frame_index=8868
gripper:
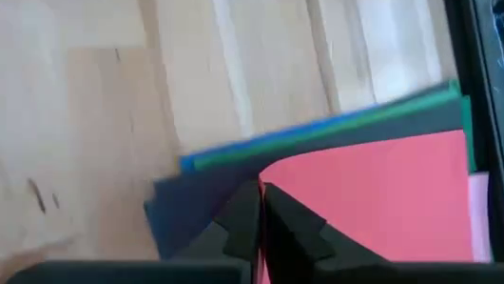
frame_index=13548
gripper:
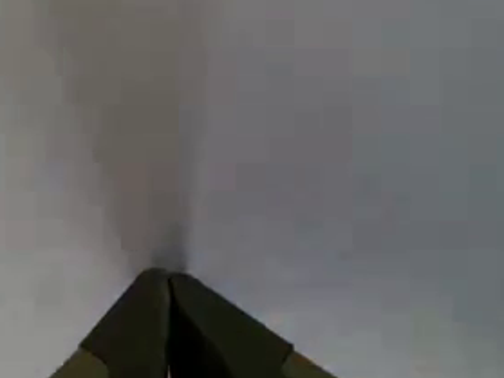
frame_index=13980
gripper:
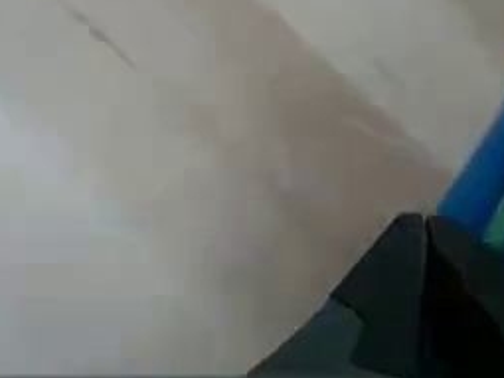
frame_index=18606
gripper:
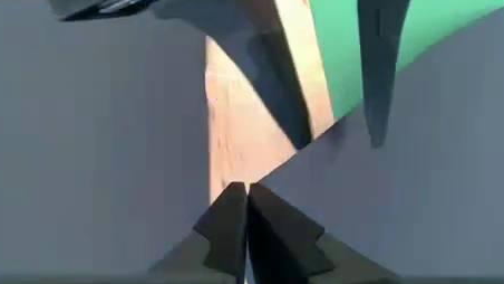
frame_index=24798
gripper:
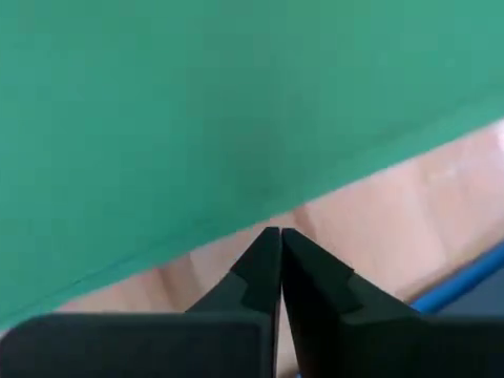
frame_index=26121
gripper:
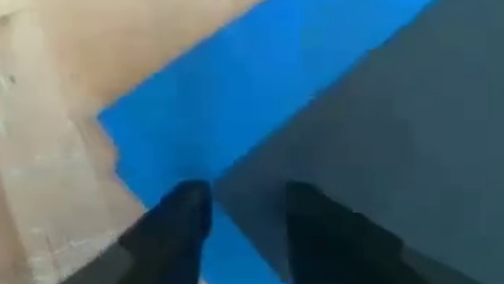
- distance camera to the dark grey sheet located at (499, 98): 11.8 centimeters
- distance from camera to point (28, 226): 9.6 centimeters
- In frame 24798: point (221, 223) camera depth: 11.8 centimeters
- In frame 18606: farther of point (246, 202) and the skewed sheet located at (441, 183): the skewed sheet located at (441, 183)
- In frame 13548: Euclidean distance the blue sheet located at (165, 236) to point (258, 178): 2.0 centimeters
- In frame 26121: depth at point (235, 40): 10.3 centimeters
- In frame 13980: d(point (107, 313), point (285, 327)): 3.0 centimeters
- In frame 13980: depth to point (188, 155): 11.2 centimeters
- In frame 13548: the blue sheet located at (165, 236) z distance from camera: 10.7 centimeters
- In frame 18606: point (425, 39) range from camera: 27.8 centimeters
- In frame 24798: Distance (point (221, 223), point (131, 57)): 6.2 centimeters
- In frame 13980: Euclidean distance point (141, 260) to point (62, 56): 3.6 centimeters
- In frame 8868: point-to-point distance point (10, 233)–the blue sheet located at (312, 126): 17.3 centimeters
